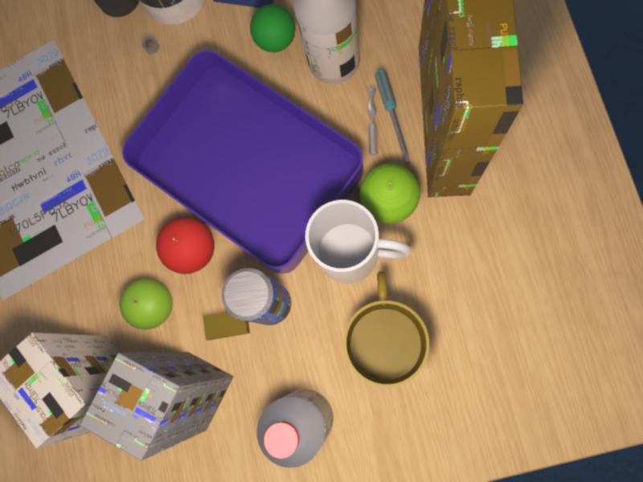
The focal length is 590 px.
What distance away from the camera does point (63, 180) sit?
78.0 centimetres

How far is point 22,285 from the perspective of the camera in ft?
2.492

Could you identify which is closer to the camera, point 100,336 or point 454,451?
point 454,451

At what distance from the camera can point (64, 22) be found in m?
0.824

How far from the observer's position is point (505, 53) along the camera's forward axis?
462mm

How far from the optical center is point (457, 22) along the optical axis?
0.470 meters

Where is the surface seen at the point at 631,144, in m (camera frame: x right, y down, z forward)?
(0.832, -0.260, 1.584)

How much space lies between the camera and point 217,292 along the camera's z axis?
73.3 cm

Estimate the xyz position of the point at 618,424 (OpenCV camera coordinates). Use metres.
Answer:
(0.332, 0.206, 0.660)

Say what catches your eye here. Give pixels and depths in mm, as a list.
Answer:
- nut (148, 42): 799 mm
- mug (386, 341): 698 mm
- can (255, 297): 591 mm
- bottle (295, 427): 535 mm

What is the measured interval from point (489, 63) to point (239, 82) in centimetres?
40.3

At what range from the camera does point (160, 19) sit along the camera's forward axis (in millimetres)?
798

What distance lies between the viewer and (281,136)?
758mm

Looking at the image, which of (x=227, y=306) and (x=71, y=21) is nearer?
(x=227, y=306)

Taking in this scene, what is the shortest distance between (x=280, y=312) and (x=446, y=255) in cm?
21.4

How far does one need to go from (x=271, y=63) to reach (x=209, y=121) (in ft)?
0.370

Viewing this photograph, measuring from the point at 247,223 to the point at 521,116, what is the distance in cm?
36.6

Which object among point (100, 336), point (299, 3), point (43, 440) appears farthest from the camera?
point (100, 336)
